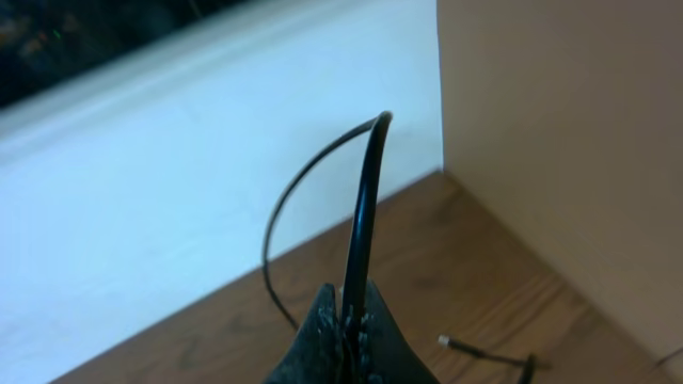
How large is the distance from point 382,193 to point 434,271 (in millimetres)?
179

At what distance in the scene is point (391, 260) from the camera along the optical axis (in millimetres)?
579

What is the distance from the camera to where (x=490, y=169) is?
1.760 ft

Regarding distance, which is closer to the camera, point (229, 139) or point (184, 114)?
point (184, 114)

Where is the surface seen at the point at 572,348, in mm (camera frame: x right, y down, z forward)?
(301, 203, 441)

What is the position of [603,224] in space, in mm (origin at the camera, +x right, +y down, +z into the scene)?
(298, 38, 385)

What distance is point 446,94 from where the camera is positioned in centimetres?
55.1

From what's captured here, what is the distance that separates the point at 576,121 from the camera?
1.155ft

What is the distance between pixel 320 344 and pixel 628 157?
0.380 m

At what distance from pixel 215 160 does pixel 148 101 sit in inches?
4.21

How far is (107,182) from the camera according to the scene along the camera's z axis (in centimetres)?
40.9

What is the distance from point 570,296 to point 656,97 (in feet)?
1.025

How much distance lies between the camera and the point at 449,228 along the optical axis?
595mm

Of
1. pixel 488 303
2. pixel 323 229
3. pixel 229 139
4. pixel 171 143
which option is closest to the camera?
pixel 171 143

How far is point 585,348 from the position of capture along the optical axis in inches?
17.24

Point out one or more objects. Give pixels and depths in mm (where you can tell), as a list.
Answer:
- white wall [160, 160]: 423 mm
- separate black cable [368, 193]
- beige panel [567, 128]: 367 mm

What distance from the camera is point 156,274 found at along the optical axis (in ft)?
1.726

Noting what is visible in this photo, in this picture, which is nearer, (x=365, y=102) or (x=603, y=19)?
(x=603, y=19)
